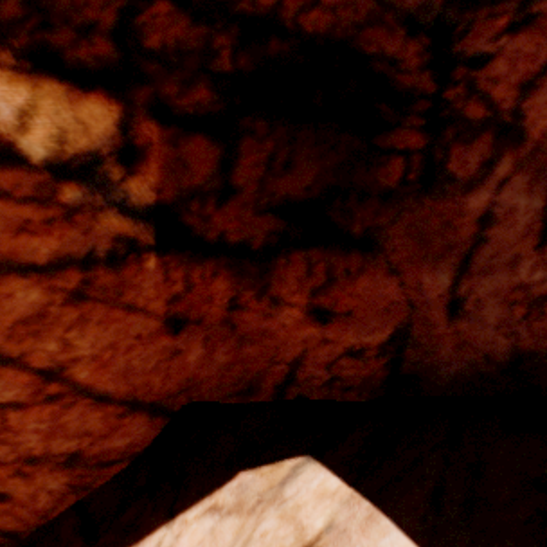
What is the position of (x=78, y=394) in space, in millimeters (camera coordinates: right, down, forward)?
(-1493, 983, 4883)

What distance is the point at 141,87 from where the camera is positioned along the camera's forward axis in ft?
14.1

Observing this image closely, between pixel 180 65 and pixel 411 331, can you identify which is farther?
pixel 411 331

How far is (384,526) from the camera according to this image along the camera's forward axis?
3.68 metres

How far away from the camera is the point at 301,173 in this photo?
16.5 ft

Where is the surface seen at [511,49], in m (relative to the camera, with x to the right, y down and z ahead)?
(1.74, -1.62, 4.02)

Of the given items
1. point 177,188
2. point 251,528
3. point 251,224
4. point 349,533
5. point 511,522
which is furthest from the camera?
point 251,224

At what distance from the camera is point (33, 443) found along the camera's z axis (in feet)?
16.7

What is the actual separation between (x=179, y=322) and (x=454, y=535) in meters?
2.65

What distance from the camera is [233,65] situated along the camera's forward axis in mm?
4577

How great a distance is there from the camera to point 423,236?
15.3 ft

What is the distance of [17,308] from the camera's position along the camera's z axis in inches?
173

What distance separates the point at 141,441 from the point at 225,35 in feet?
11.2

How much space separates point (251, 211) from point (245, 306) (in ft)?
2.59

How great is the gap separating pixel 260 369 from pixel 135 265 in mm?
1426

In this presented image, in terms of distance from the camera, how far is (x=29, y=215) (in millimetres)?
4054

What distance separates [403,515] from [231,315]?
216cm

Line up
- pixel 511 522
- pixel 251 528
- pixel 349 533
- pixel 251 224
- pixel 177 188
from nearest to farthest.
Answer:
pixel 511 522
pixel 349 533
pixel 251 528
pixel 177 188
pixel 251 224

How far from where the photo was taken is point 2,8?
3963 millimetres

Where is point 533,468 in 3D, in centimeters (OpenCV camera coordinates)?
(186, 140, 378)

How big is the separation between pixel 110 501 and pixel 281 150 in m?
3.45

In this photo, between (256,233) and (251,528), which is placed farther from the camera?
(256,233)

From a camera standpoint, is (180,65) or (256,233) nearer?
(180,65)
